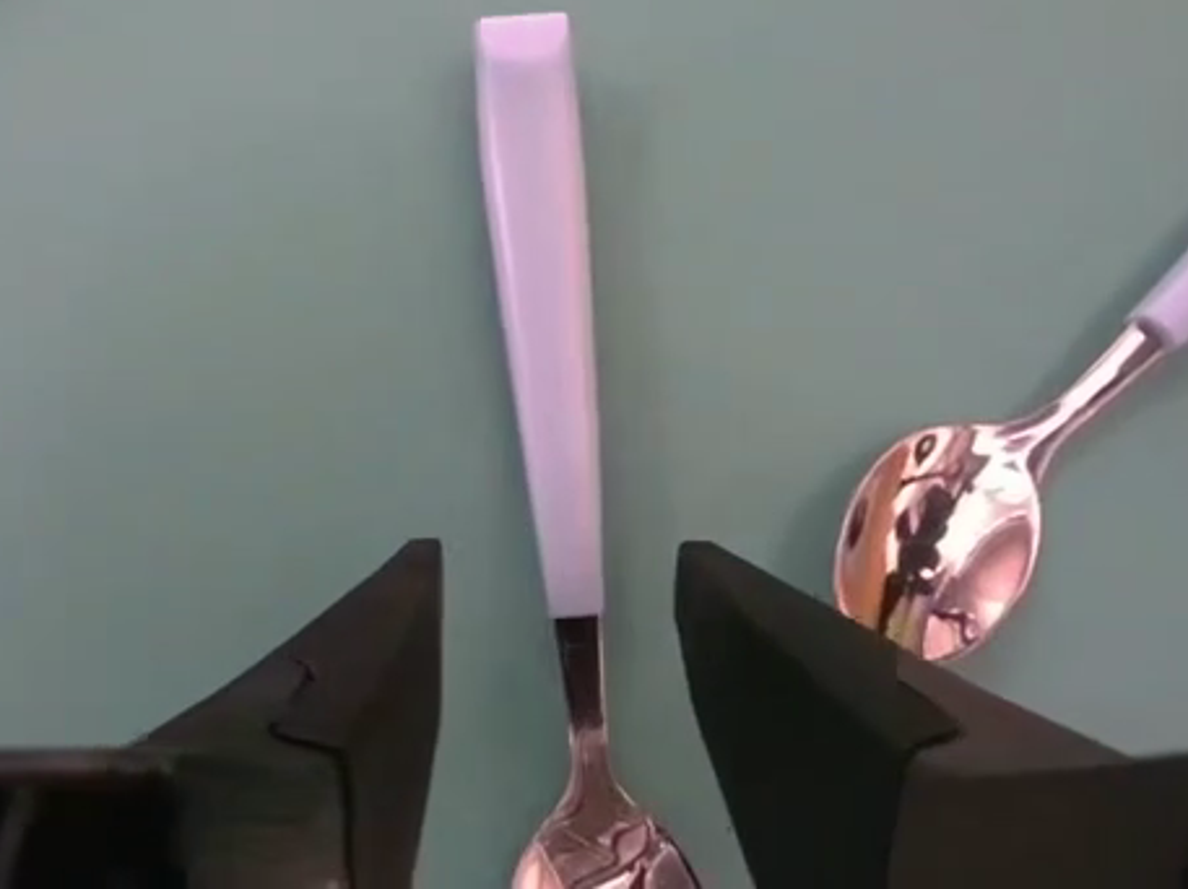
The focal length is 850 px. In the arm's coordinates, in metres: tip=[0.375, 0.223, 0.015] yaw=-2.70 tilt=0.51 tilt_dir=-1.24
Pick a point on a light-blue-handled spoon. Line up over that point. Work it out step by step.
Light-blue-handled spoon: pixel (536, 344)
Going straight down, the gripper lands at: (557, 574)
Gap right in the picture: about -0.002 m
Gap up in the picture: about 0.032 m
Picture right, in the arm's axes = (cos(yaw), sin(yaw)) = (cos(-2.70), sin(-2.70)) = (-0.904, -0.427)
Picture up, in the arm's axes = (-sin(yaw), cos(yaw)) = (0.427, -0.904)
Move = gap right * picture right + gap up * picture up = -0.002 * (-0.904, -0.427) + 0.032 * (0.427, -0.904) = (0.015, -0.028) m
New position = tip + move = (0.375, 0.223) + (0.015, -0.028) = (0.390, 0.195) m
Distance to move = sqrt(0.015^2 + (-0.028)^2) = 0.032 m
Lined up before moving (within 0.02 m)? 0.032 >= 0.02, so no
